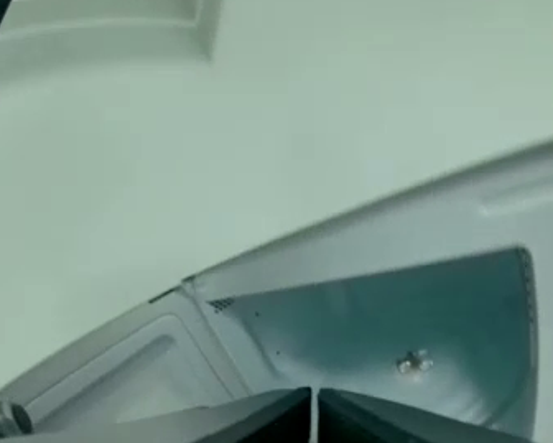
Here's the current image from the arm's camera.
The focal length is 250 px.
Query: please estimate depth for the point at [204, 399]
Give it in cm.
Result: 23.2 centimetres
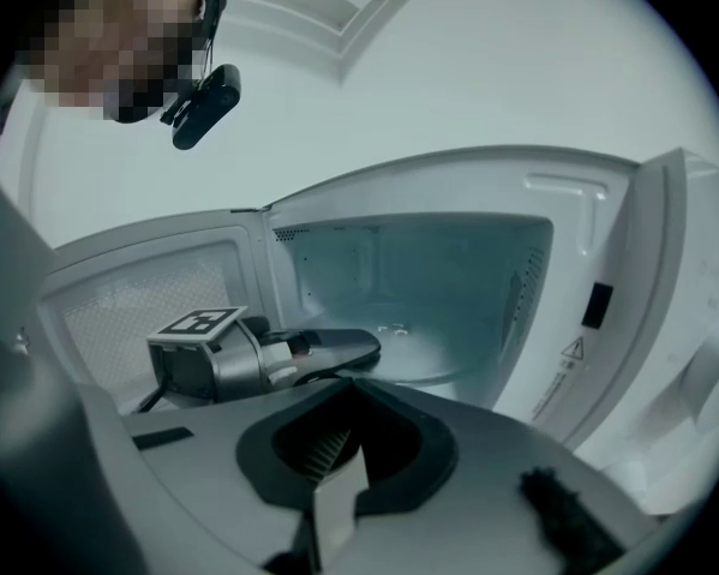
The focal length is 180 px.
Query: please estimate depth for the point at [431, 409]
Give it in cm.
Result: 6.7 centimetres
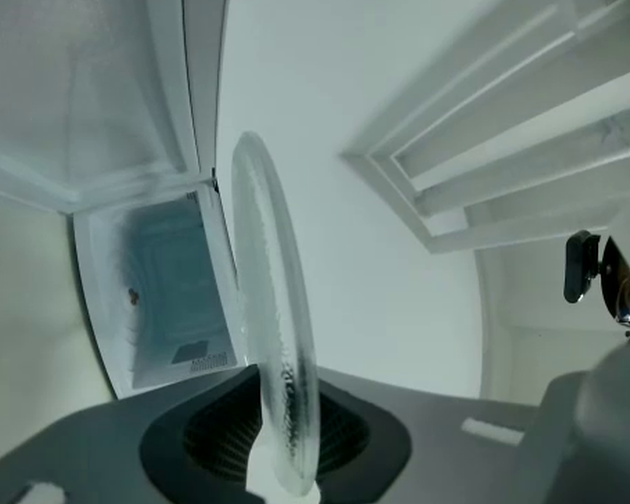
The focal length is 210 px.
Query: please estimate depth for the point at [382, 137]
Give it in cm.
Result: 82.2 centimetres
